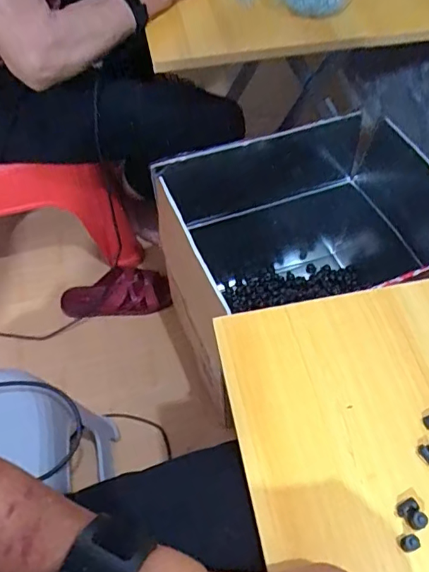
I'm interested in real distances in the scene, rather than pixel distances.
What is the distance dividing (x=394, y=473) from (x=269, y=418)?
9.9 centimetres

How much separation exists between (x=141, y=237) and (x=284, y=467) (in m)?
0.845

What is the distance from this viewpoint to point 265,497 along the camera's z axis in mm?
343

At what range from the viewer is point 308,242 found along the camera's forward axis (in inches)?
42.55

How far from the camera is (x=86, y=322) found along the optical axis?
102.5 cm

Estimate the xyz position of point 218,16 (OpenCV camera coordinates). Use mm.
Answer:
(9, -438, 825)

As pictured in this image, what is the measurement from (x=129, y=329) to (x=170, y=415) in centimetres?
20.6

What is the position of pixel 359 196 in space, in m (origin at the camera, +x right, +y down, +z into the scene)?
(0.297, -0.182, 1.001)

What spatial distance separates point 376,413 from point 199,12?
0.717m

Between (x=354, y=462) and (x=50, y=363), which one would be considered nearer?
(x=354, y=462)

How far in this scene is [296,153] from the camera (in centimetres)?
84.4

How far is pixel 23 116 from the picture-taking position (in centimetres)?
82.6

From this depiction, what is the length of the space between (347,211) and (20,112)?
2.068ft

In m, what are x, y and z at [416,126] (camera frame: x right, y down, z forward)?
(0.502, -0.397, 1.213)

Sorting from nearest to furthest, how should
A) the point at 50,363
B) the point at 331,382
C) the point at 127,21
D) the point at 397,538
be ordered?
the point at 397,538 < the point at 331,382 < the point at 127,21 < the point at 50,363

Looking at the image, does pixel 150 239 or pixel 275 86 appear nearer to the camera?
pixel 150 239

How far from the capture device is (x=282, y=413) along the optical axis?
38.1cm

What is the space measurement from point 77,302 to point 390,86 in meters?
0.971

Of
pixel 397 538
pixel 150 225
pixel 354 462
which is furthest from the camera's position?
pixel 150 225

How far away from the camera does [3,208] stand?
0.909 m

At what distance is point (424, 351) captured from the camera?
15.80 inches

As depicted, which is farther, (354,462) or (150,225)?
(150,225)

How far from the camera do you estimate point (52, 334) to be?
3.342 ft
